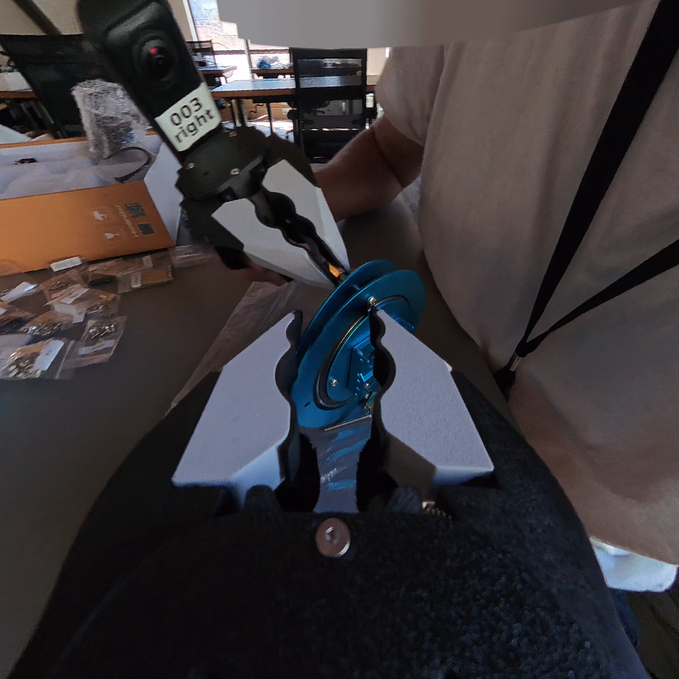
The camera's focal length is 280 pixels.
Prompt: Next: the surface at (630,299) or the blue disc assembly at (361,341), which is closer to the camera?
Response: blue disc assembly at (361,341)

Prompt: Estimate the true distance between the blue disc assembly at (361,341) and the surface at (146,457). (Unit: mm) Digits only.
Response: 109

Prompt: In this image, which is closer: the surface at (347,203) or the surface at (123,431)?
Response: surface at (123,431)

Prompt: Camera-to-surface at (338,527) range in mm? Digits only.
Response: 52

Prompt: Which one's nearer, the surface at (591,360) or the surface at (146,457)?
Response: surface at (146,457)

Prompt: Estimate the real-world distance between the surface at (123,431) and the surface at (630,299). (Unit: mm) Digits only.
Response: 363

Prompt: What is the distance between the camera and the surface at (275,131) in mm? Digits only.
Response: 3939

